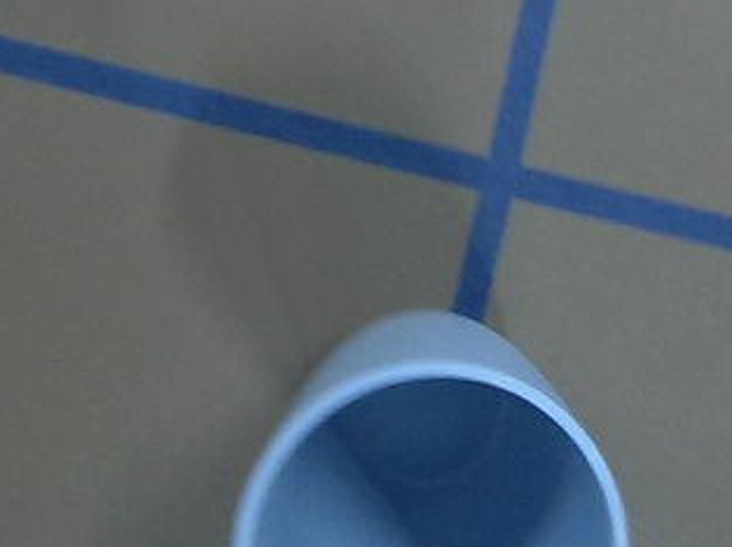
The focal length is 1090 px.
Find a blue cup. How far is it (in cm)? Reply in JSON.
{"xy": [429, 524], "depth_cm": 30.2}
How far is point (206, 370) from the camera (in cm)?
31.7
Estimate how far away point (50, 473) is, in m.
0.314
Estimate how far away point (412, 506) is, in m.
0.312
